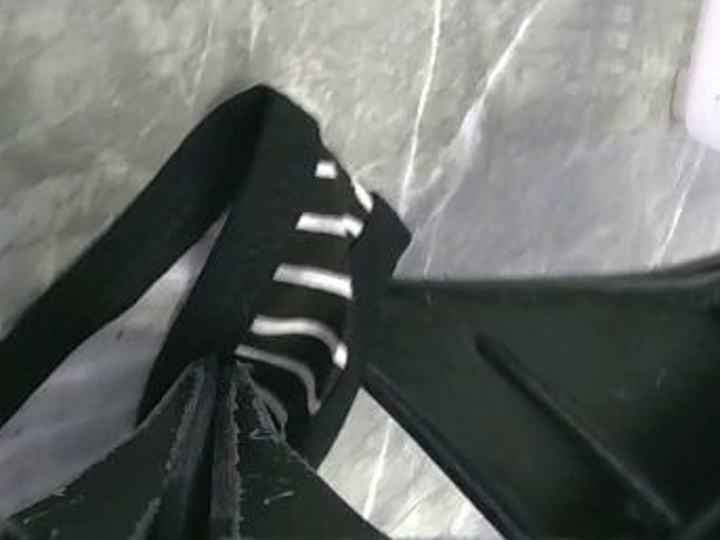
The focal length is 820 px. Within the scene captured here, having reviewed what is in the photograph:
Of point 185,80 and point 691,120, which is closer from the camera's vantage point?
point 185,80

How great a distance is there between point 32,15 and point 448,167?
0.13 metres

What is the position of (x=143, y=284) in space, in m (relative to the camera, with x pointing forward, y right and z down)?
(0.141, -0.038, 0.003)

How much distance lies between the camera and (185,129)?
0.14 metres

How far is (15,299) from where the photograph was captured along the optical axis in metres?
0.12

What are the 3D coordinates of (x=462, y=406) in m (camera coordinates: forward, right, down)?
(0.166, 0.020, 0.027)

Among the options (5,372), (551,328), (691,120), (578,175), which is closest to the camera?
(5,372)

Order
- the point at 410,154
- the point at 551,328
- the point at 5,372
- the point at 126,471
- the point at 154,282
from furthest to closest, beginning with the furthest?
the point at 410,154, the point at 551,328, the point at 154,282, the point at 5,372, the point at 126,471

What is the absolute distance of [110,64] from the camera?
0.416ft

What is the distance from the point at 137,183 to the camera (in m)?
0.14

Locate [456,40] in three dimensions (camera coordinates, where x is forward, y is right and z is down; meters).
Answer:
(0.210, 0.023, -0.057)

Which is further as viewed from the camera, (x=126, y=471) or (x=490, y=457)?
(x=490, y=457)

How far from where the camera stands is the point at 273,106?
154 mm

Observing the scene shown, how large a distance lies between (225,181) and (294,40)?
3.3 cm

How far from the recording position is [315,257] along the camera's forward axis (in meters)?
0.16

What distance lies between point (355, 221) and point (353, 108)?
0.03 meters

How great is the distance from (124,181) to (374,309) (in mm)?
59

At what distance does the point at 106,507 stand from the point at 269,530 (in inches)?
0.66

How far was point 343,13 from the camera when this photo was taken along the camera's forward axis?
0.560ft

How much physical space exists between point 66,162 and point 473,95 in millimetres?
128

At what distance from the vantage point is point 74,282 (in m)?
0.13

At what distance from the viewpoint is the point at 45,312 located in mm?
127

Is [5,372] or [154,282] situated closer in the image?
[5,372]
